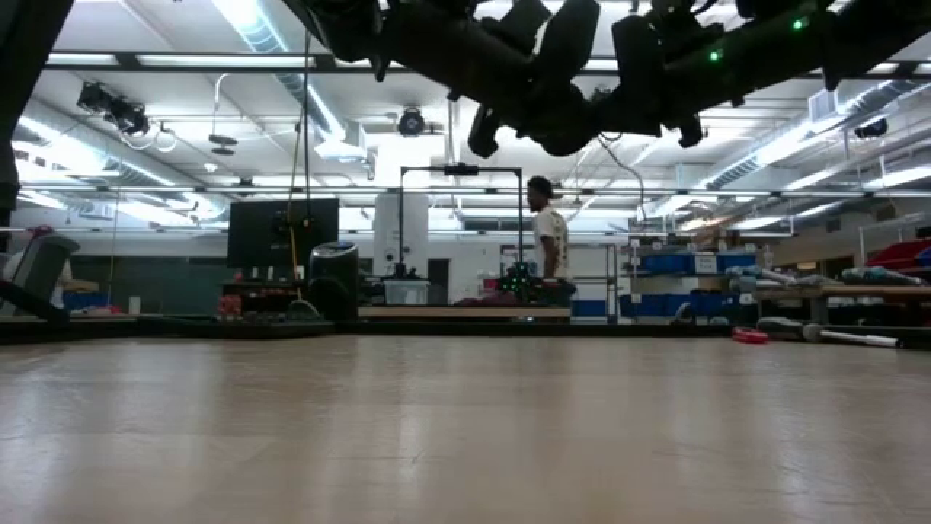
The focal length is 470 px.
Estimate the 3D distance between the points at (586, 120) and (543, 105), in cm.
5.2
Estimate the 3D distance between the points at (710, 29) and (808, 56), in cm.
8.0
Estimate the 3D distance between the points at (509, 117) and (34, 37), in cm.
40.7
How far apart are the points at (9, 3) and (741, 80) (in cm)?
59.5
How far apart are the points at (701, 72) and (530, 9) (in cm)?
15.8
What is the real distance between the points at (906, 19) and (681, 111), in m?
0.159
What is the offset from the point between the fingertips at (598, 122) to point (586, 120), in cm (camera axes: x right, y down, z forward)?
-1.6, 0.2, -1.7
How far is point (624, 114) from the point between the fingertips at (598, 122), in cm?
2.5
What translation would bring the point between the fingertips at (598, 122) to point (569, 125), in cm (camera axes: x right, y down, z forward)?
-3.0, 0.6, -1.0
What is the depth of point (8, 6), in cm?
37.6
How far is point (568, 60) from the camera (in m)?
0.348
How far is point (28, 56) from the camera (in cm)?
39.6
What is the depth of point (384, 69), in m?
0.385
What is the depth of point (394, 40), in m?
0.380
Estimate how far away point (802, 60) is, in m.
0.372
